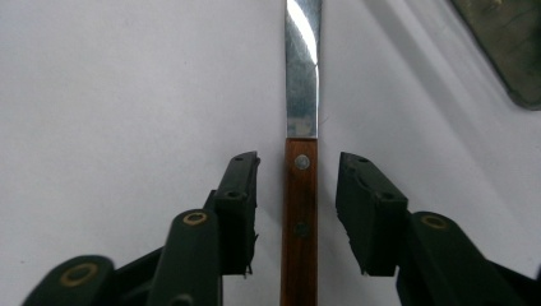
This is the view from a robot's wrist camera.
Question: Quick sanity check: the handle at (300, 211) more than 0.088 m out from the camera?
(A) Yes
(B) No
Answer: (A) Yes

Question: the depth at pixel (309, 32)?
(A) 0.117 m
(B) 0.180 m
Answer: (A) 0.117 m

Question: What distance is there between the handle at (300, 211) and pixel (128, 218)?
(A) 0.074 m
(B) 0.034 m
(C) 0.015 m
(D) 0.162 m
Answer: (A) 0.074 m

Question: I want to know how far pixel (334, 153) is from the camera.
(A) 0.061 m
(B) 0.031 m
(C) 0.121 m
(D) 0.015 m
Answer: (C) 0.121 m

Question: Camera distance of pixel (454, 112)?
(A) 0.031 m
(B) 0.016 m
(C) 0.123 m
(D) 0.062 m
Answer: (C) 0.123 m

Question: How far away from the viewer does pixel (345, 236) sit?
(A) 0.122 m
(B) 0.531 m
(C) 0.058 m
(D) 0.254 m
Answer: (A) 0.122 m

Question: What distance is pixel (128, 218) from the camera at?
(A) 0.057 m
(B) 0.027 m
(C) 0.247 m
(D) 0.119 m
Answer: (D) 0.119 m

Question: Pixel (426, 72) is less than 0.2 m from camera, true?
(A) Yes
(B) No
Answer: (A) Yes

